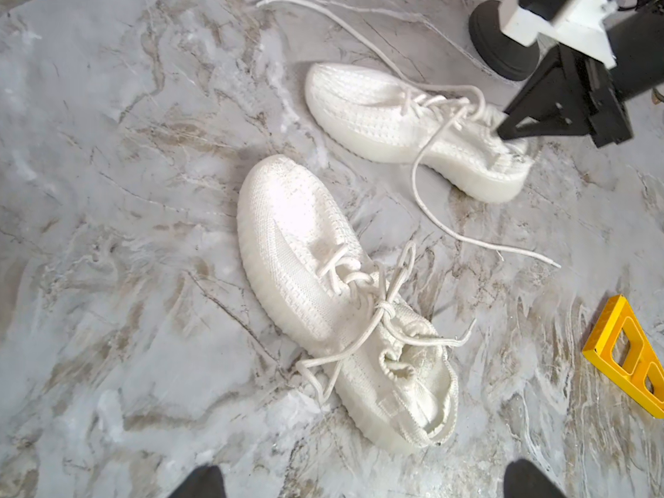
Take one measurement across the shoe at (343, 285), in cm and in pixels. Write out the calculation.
Actual size ≈ 23.2 cm
Edge pixels: (268, 157), (437, 444)
Size in the image = √((437 − 268)² + (444 − 157)²) = 333 px
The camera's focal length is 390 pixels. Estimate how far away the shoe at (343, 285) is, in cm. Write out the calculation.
Distance = focal length × actual size ÷ size in the image = 390 × 23.2 ÷ 333 = 27.2 cm
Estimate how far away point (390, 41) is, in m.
0.454
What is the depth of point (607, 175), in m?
0.561
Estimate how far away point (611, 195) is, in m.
0.549
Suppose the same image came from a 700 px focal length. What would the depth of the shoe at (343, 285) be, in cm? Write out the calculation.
Distance = focal length × actual size ÷ size in the image = 700 × 23.2 ÷ 333 = 48.8 cm
